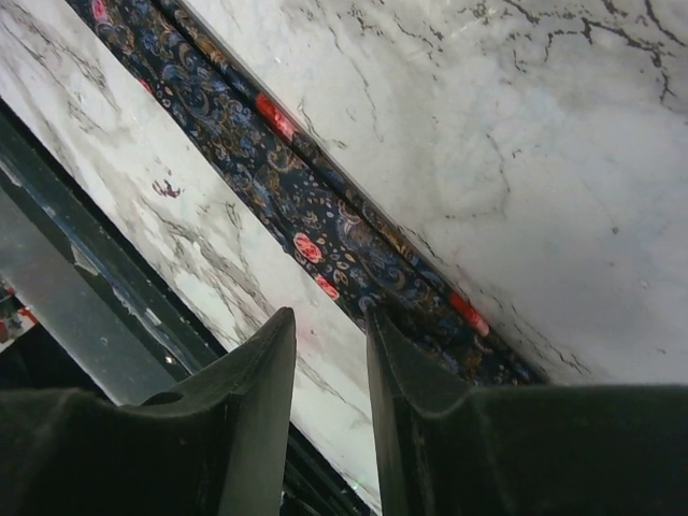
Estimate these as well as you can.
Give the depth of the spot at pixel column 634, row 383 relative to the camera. 11.8 centimetres
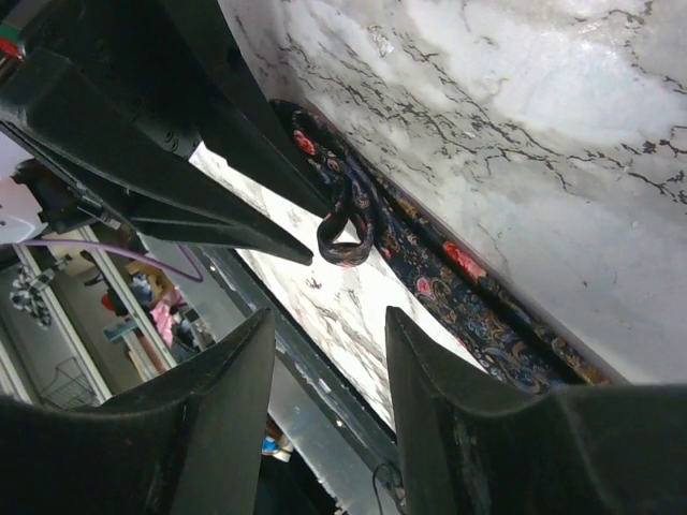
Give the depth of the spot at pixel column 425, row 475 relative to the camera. 6.0 centimetres
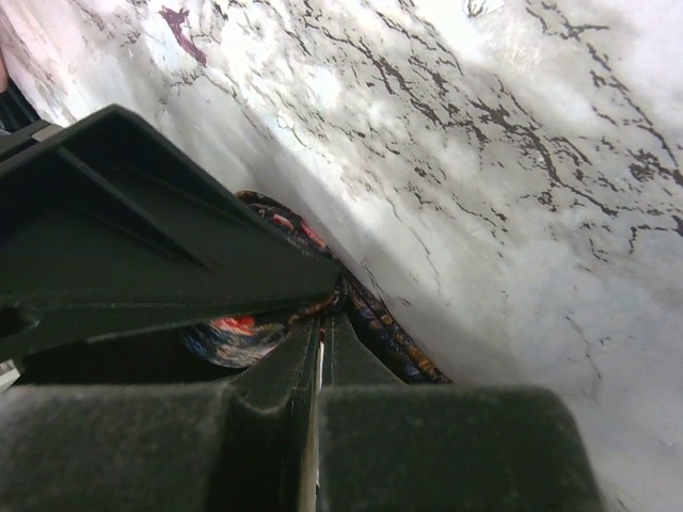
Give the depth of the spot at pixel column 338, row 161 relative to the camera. 11.9 centimetres
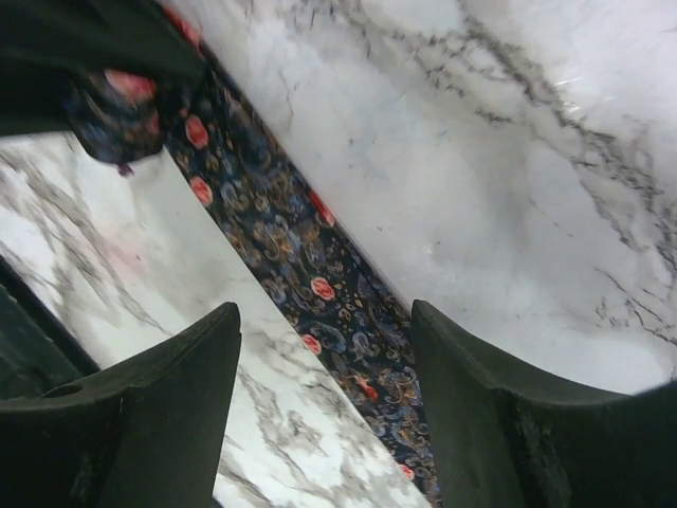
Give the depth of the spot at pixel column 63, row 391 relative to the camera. 7.8 centimetres
